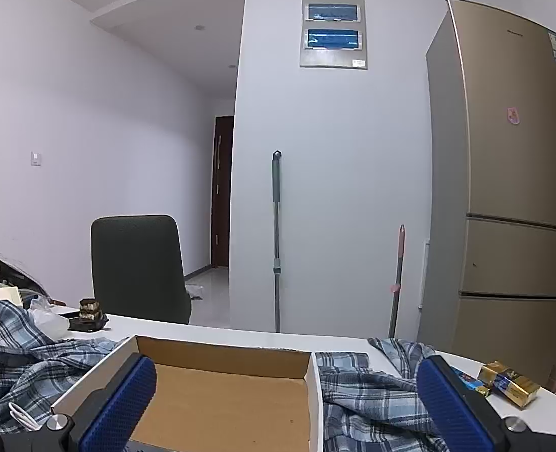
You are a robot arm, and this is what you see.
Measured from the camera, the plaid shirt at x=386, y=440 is 23.6 cm away.
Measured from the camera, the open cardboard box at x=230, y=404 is 29.2 cm away.
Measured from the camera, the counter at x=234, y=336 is 49.8 cm away.
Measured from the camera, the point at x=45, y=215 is 159.1 cm away.
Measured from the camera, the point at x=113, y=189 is 229.7 cm away.
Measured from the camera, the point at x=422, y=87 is 128.3 cm away.
